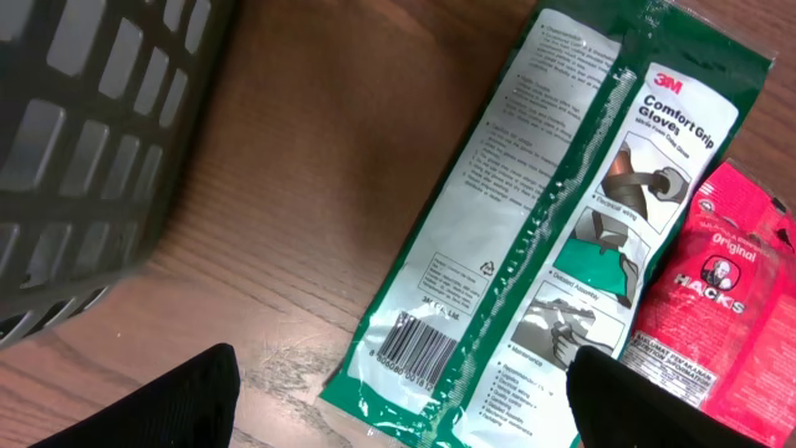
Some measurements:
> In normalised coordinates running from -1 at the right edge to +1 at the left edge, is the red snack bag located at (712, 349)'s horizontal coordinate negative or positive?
negative
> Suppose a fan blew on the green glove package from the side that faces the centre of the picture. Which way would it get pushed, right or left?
right
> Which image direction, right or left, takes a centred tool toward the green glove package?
right
